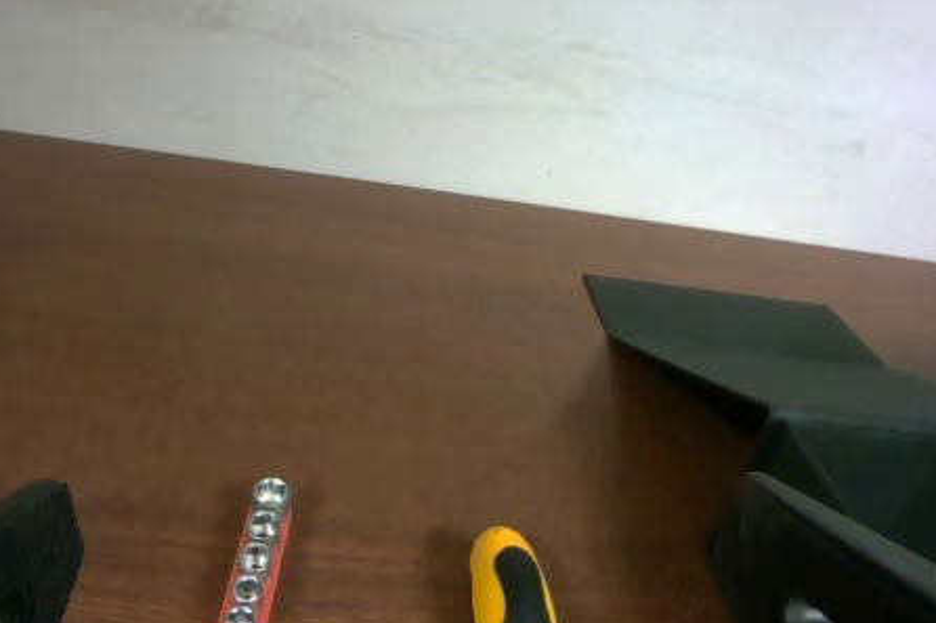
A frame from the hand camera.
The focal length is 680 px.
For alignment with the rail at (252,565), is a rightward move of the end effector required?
no
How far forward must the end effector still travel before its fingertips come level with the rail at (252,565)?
About 104 mm.
